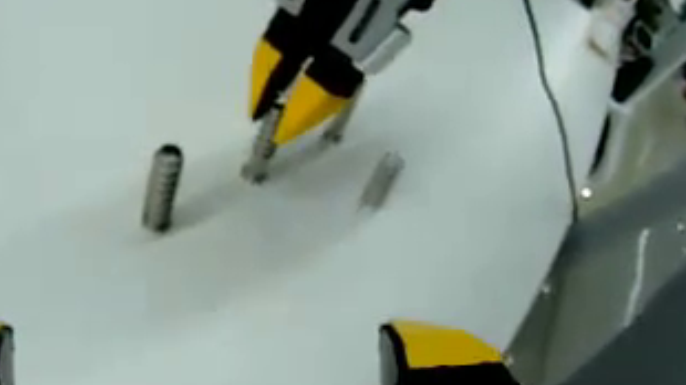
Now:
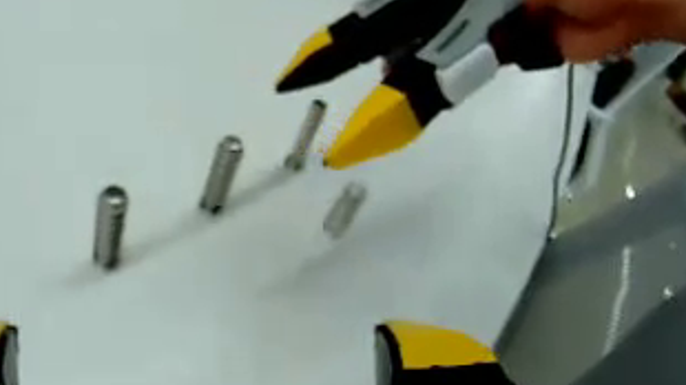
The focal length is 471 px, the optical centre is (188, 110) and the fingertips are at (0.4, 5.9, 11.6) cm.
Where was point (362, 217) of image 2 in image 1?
[397, 189]
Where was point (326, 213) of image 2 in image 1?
[364, 185]
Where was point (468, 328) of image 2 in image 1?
[477, 323]
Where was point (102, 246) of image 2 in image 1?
[153, 208]
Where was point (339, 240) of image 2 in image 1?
[376, 210]
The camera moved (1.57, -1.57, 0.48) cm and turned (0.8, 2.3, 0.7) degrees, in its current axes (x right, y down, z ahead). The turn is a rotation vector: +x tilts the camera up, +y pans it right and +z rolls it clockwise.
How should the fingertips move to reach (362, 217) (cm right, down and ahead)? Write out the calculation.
Match in image 1: (397, 189)
Lens distortion: noticeable, but triangulation still works here
Corrected for the turn = (397, 189) rotated by (-0.8, -2.3, -0.7) degrees = (376, 192)
Parallax in y = 192 - 217 = -25 px
Pixels from centre = 192 - 110 = 82 px
Depth = (focal length · move down - pixels from centre · move ahead) / parallax = (471 · (-1.57) - 82 · 0.48) / (-25) = (-739.47 - 39.36) / (-25) = -778.83 / (-25) = 31.2 cm
Right of the camera ≈ 12.3 cm
Down from the camera ≈ 7.5 cm
Offset = (right, down, depth) - fingertips = (12.3, 7.5, 31.2) - (0.4, 5.9, 11.6) = (11.9, 1.6, 19.6) cm
Would closing now pinch that exact spot? no
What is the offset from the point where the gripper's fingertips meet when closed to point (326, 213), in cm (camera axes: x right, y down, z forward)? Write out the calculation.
Match in image 1: (364, 185)
Lens distortion: small
Corrected for the turn = (364, 185) rotated by (-0.8, -2.3, -0.7) degrees = (344, 189)
Parallax in y = 189 - 213 = -24 px
Pixels from centre = 189 - 110 = 79 px
Depth = (focal length · move down - pixels from centre · move ahead) / parallax = (471 · (-1.57) - 79 · 0.48) / (-24) = (-739.47 - 37.92) / (-24) = -777.39 / (-24) = 32.4 cm
Right of the camera ≈ 9.9 cm
Down from the camera ≈ 7.4 cm
Offset = (right, down, depth) - fingertips = (9.9, 7.4, 32.4) - (0.4, 5.9, 11.6) = (9.5, 1.5, 20.8) cm
Would closing now pinch that exact spot? no
